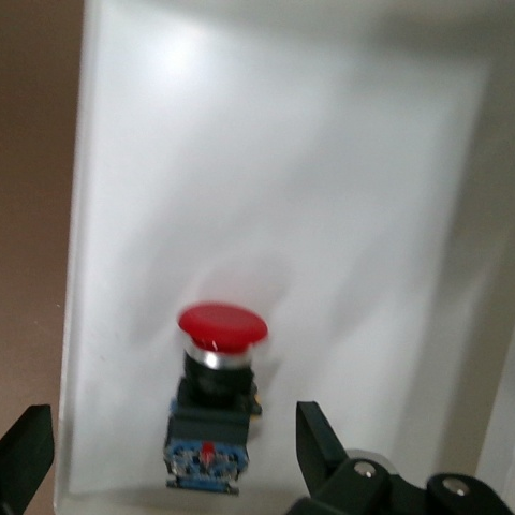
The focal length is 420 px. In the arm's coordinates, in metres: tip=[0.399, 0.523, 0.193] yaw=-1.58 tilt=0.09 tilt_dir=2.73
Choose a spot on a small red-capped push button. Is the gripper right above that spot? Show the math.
Small red-capped push button: pixel (219, 327)
Where the gripper would land: (189, 315)
Error right in the image ≈ 0.020 m
Error up in the image ≈ -0.005 m
Image right, in the arm's axes = (cos(yaw), sin(yaw)) = (cos(-1.58), sin(-1.58)) = (-0.009, -1.000)
Image up, in the arm's axes = (-sin(yaw), cos(yaw)) = (1.000, -0.009)
Move = error right × image right + error up × image up = 0.020 × (-0.009, -1.000) + (-0.005) × (1.000, -0.009) = (-0.005, -0.020) m
Goal = tip + move = (0.399, 0.523) + (-0.005, -0.020) = (0.394, 0.503) m
Length of the move = √((-0.005)² + (-0.020)²) = 0.021 m
Lined up (within 0.02 m)? 0.021 ≥ 0.02, so no
